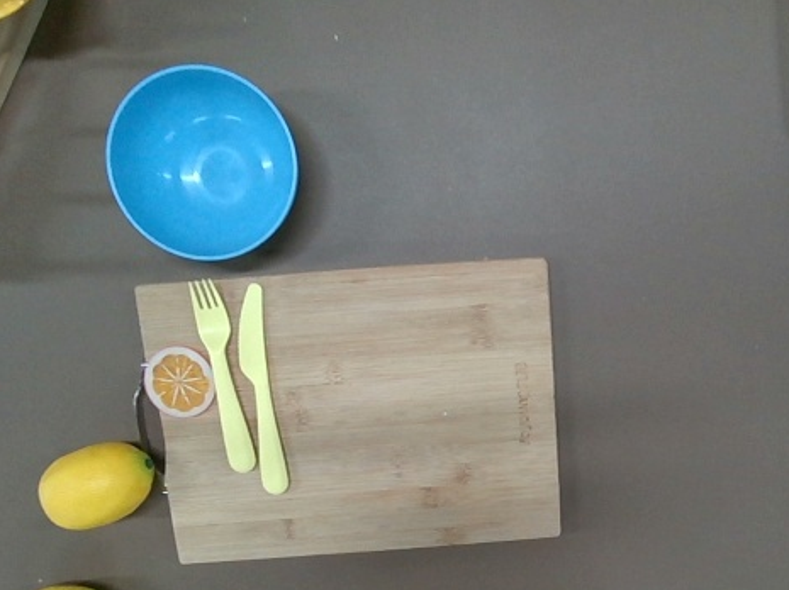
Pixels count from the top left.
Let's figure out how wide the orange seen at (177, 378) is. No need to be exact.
55 millimeters
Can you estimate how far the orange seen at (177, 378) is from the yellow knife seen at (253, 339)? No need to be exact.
70 millimeters
